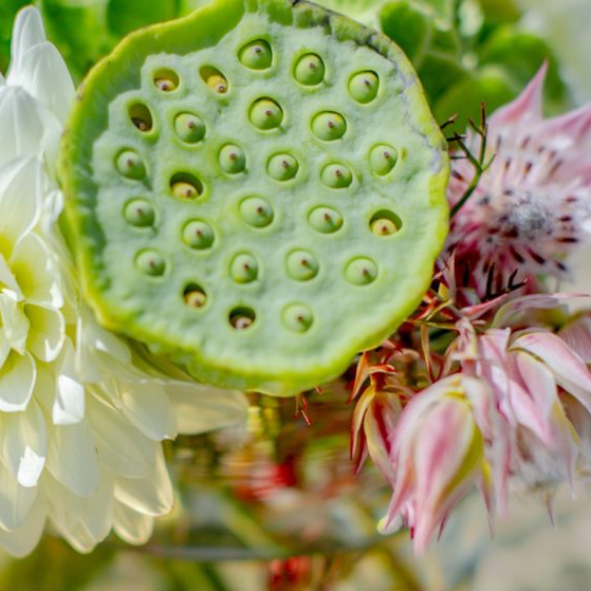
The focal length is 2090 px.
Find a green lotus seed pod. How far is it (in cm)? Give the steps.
Pixel: (257, 189)
Endpoints: (216, 3), (299, 391)
Span in the image = sqrt((299 - 216)**2 + (391 - 3)**2) = 397 px
Actual span ~ 6.8 cm
Distance from the camera = focal length * actual span / span in the image = 2090 * 6.8 / 397 = 35.8 cm
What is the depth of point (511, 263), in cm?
36.9
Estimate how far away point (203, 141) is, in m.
0.36
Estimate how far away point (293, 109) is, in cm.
36.1
